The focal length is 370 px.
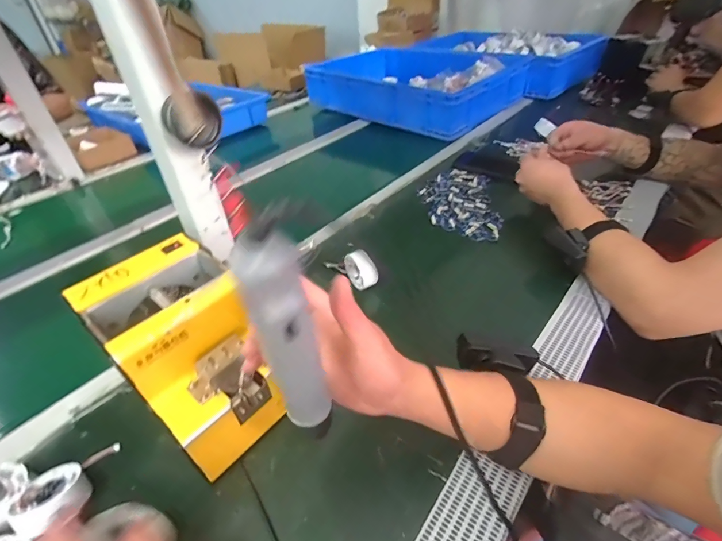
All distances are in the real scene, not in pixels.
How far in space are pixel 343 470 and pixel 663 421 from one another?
0.27 metres

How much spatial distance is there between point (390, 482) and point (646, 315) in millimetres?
362

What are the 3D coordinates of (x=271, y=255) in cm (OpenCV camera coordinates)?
(-4.1, -0.7, 17.2)

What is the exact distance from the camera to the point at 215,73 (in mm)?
2357

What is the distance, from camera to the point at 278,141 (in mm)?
1199

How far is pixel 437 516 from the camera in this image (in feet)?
1.04

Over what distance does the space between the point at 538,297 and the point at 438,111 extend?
0.57m

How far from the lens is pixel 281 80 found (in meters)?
1.51

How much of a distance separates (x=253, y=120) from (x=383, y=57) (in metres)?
0.54

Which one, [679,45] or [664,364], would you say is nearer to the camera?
[664,364]

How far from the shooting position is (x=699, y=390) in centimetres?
52.2

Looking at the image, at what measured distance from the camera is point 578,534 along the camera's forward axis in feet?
1.63

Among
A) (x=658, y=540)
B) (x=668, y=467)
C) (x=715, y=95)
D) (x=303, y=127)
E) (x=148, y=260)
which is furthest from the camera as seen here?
(x=303, y=127)

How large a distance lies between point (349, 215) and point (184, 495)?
1.532ft

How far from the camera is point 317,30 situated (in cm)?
212.0

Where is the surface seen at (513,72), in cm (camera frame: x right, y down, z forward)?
(42.2, -55.0, 103.5)

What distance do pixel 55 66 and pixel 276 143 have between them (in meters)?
0.84

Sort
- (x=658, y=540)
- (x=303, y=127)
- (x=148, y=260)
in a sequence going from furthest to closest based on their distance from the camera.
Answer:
(x=303, y=127) > (x=658, y=540) > (x=148, y=260)

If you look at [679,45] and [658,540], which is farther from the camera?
[679,45]

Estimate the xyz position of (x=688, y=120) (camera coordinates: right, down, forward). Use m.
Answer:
(0.914, -0.419, 1.040)

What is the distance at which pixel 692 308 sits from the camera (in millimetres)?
423

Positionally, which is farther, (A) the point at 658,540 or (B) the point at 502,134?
(B) the point at 502,134

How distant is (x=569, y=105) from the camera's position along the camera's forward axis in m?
1.19
